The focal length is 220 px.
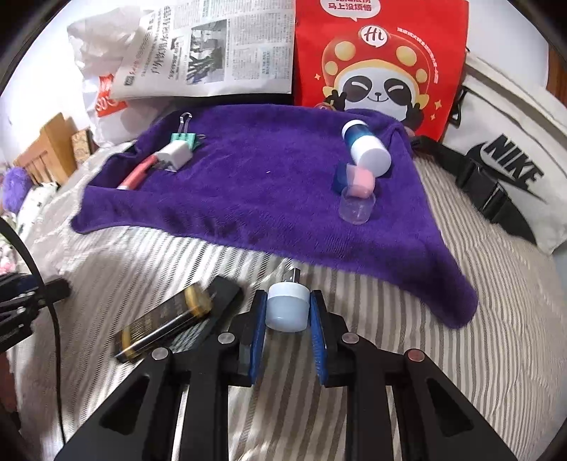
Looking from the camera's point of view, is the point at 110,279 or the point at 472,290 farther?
the point at 110,279

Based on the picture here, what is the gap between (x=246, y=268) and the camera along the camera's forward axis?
0.479 feet

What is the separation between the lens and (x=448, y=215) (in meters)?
0.183

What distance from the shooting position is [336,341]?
7.4 cm

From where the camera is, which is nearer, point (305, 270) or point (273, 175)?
point (305, 270)

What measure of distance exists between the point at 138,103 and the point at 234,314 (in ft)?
1.237

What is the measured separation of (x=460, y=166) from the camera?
0.214m

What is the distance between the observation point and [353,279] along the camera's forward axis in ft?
0.459

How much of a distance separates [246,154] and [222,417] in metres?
0.237

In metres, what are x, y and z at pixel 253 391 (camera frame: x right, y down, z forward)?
(-0.019, 0.082, 0.097)

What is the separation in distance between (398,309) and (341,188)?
0.352ft

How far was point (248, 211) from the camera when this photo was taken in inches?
5.01

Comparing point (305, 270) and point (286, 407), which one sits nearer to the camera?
point (286, 407)

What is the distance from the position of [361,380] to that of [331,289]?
8.3 centimetres

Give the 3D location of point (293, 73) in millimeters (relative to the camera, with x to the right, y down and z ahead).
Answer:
(8, -224, 231)

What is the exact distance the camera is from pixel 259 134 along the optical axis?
0.861 ft

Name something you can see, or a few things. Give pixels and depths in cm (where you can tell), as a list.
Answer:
- little pale-blue capped pot [286,309]: 10.4 cm
- clear cup [356,209]
- blue cap [340,177]: 17.7 cm
- white Nike bag [510,167]
- pink block [361,181]: 17.3 cm

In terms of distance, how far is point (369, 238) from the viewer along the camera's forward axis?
4.55 inches
